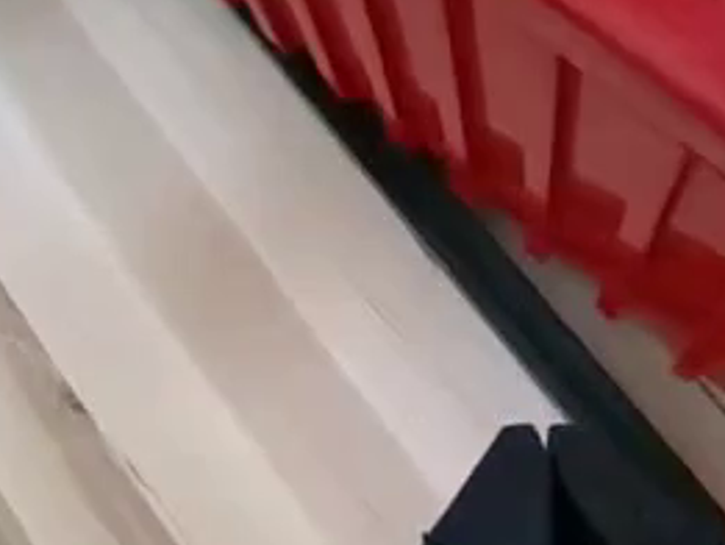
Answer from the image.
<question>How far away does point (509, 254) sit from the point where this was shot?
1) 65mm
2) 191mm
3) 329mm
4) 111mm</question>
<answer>3</answer>
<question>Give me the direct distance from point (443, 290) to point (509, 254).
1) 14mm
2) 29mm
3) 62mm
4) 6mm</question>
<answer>2</answer>
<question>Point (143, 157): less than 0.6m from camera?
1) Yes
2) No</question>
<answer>1</answer>
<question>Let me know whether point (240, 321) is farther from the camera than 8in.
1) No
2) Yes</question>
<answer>2</answer>
